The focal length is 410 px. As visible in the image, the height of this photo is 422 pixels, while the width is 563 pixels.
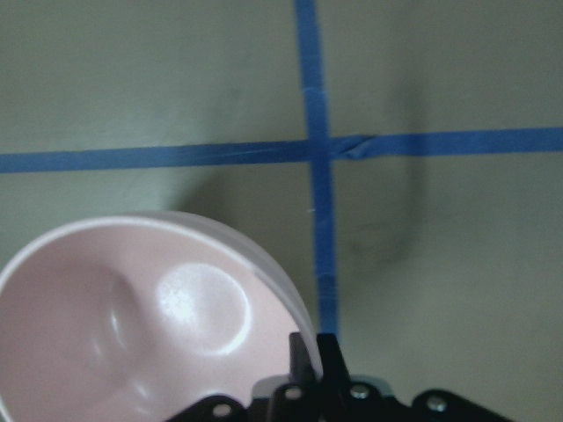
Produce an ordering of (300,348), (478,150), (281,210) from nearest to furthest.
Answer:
1. (300,348)
2. (478,150)
3. (281,210)

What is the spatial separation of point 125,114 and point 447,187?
151 millimetres

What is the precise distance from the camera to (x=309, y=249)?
198mm

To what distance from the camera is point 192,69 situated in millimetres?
182

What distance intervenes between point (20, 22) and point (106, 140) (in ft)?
0.213

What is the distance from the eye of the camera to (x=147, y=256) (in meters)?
0.174

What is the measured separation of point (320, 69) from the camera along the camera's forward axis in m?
0.173

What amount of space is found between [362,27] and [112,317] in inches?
6.42

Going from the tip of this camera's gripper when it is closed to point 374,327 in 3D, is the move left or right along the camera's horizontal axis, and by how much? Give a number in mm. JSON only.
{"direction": "right", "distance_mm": 34}

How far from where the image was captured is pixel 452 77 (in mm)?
166

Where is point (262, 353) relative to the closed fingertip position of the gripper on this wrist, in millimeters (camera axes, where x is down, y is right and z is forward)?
(5, -21, 22)

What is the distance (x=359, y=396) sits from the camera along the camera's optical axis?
11.1 centimetres

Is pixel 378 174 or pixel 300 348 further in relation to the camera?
pixel 378 174

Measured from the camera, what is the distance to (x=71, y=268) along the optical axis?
155mm

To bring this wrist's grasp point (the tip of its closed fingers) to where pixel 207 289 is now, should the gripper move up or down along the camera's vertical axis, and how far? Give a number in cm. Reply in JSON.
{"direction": "up", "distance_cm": 2.3}

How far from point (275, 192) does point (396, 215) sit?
5.6 centimetres

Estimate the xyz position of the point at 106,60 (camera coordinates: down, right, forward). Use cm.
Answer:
(-7.0, -8.1, 18.7)

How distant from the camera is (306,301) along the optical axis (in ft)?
0.679

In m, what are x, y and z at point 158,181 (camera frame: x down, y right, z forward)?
(-0.015, -0.061, 0.201)

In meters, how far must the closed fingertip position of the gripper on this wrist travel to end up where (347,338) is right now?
0.054

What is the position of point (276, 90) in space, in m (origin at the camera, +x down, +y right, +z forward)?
(-0.053, -0.003, 0.179)

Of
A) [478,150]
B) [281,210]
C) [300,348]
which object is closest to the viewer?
[300,348]

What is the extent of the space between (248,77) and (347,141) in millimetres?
51

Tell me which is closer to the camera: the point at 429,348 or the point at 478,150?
the point at 478,150

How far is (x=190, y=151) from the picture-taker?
0.634 feet

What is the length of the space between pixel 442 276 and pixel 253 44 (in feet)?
0.444
